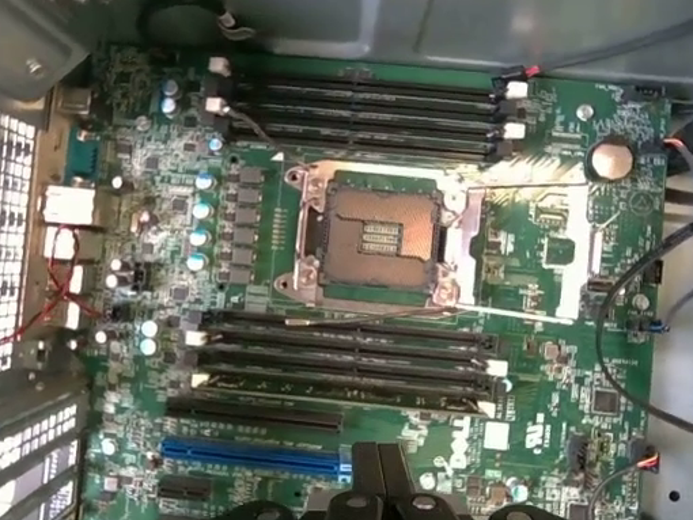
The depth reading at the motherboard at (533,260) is 28 centimetres.
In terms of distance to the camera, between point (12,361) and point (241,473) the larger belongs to point (241,473).
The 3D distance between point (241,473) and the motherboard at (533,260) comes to 19 centimetres.
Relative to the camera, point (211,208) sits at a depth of 28 centimetres.
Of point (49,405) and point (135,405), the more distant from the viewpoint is point (135,405).
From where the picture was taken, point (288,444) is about 28 centimetres away.
